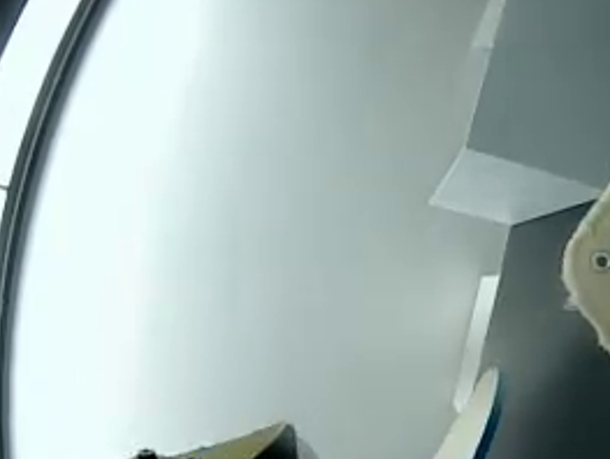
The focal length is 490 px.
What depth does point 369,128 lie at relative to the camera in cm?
164.8

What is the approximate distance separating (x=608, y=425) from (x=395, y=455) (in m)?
1.37

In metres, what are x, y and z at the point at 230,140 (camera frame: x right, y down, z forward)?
(-0.279, -0.314, 1.733)

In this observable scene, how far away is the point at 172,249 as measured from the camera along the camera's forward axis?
1.72m

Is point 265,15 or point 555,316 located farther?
point 265,15

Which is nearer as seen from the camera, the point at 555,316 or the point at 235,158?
the point at 555,316

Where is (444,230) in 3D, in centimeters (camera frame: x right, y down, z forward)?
(45.6, 0.3, 156.0)

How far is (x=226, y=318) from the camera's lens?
5.413 feet

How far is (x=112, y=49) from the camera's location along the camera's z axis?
1912 millimetres

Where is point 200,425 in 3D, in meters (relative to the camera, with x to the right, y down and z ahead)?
(-0.409, 0.660, 1.612)

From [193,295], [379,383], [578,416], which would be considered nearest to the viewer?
[578,416]

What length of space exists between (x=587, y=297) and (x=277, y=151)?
155.4 cm

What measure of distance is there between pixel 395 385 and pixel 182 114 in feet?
4.05

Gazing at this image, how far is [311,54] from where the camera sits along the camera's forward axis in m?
1.73

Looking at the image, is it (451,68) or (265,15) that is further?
(265,15)

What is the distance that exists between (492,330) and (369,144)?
3.432 feet

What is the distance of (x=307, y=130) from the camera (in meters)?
1.69

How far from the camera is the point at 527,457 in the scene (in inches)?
16.33

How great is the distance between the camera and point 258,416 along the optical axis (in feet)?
5.21

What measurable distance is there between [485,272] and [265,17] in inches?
49.86

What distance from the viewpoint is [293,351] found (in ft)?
5.24

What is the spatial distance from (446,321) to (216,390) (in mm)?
827

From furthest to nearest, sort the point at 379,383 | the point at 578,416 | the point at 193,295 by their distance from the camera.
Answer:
the point at 193,295, the point at 379,383, the point at 578,416
